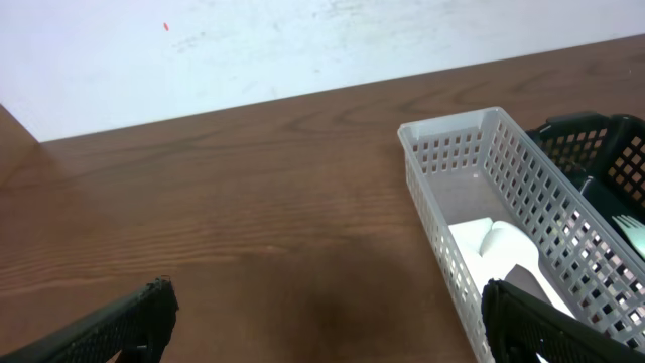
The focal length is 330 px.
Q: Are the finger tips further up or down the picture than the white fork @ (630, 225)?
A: Down.
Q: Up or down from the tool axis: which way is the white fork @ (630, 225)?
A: Down.
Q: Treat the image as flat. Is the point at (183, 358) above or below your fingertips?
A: Below.
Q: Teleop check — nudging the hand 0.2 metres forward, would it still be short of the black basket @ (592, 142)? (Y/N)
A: Y.
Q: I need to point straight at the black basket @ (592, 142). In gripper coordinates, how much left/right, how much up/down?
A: Right: 0.300 metres, down: 0.048 metres.
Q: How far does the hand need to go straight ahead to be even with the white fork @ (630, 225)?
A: Around 0.216 metres.
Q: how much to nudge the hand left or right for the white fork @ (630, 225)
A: Right: 0.322 metres.
